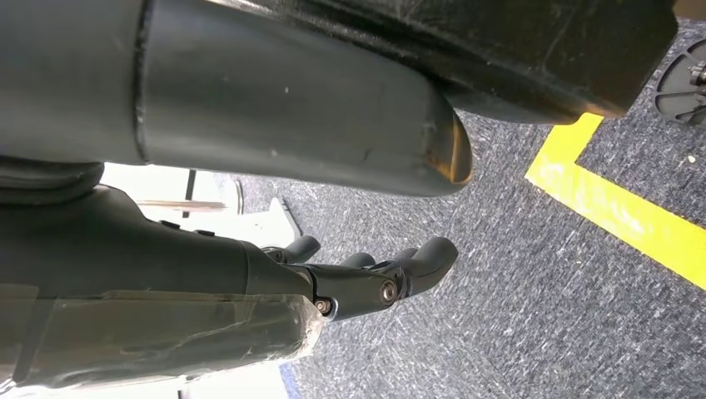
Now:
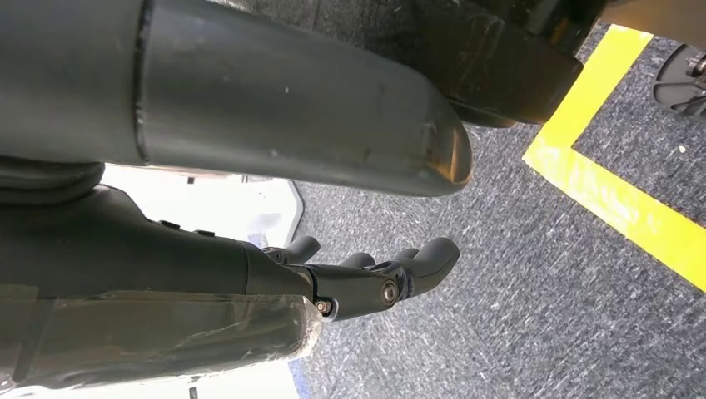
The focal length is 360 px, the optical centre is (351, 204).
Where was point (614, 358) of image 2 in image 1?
[643, 384]
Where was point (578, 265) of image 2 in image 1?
[593, 284]
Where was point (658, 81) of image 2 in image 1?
[659, 92]
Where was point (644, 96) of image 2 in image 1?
[646, 108]
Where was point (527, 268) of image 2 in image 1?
[539, 290]
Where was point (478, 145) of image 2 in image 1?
[478, 165]
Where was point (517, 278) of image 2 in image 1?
[529, 301]
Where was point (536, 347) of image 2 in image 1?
[556, 375]
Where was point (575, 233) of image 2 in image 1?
[587, 250]
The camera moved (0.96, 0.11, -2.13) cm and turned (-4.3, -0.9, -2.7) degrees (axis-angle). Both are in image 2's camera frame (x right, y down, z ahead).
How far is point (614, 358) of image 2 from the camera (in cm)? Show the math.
Same point in image 1: (643, 384)
Lens distortion: small
With the camera's turn undone = (643, 384) rotated by (4.3, 0.9, 2.7) degrees = (634, 367)
Parallax in x = 634 − 614 = 20 px
Pixels from centre = 634 − 351 = 283 px
Depth = (focal length × move right − pixels from centre × move ahead) ÷ parallax = (360 × 0.96 − 283 × (-2.13)) ÷ 20 = (345.6 − (-602.79)) ÷ 20 = 948.39 ÷ 20 = 47.4 cm
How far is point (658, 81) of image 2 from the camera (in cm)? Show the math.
Same point in image 1: (659, 92)
Lens distortion: small
With the camera's turn undone = (659, 92) rotated by (4.3, 0.9, 2.7) degrees = (683, 75)
Parallax in x = 683 − 658 = 25 px
Pixels from centre = 683 − 351 = 332 px
Depth = (focal length × move right − pixels from centre × move ahead) ÷ parallax = (360 × 0.96 − 332 × (-2.13)) ÷ 25 = (345.6 − (-707.16)) ÷ 25 = 1052.76 ÷ 25 = 42.1 cm
